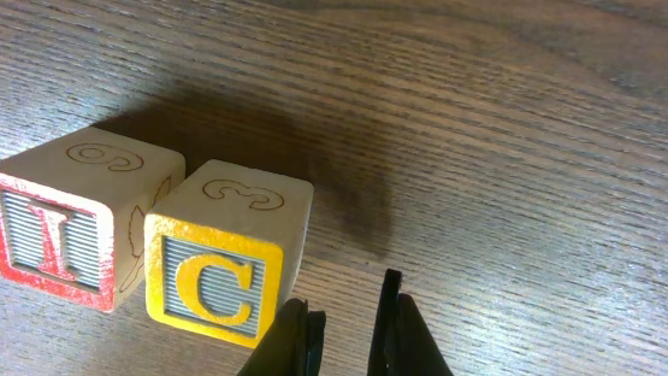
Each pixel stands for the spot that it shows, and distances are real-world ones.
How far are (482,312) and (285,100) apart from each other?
80mm

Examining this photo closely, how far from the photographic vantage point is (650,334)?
10.7 cm

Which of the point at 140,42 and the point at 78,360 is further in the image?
the point at 78,360

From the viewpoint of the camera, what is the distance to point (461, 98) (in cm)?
8.7

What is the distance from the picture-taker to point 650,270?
0.099 meters

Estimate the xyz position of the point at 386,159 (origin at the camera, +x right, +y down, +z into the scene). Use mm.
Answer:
(13, -7, 96)

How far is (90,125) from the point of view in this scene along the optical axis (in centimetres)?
10.4

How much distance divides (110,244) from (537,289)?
0.106 meters

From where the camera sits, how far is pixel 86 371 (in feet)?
0.501

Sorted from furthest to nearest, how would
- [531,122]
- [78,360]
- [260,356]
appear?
[78,360] > [531,122] > [260,356]

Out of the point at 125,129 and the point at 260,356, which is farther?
the point at 125,129

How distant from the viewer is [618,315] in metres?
0.106

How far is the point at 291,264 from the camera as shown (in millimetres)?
89

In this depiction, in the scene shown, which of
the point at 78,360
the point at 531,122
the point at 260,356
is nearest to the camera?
the point at 260,356

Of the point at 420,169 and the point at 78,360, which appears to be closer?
the point at 420,169

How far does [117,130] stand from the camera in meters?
0.103

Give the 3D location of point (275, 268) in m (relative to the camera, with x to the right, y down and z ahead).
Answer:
(-0.012, 0.016, 0.080)

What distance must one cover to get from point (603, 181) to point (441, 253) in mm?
41

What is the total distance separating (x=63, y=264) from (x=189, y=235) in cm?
3.3

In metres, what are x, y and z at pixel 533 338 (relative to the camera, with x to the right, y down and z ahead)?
(0.057, 0.043, 0.113)

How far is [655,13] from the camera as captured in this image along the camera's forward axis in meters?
0.075

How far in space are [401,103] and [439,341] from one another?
0.241ft

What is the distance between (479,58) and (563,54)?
17 mm
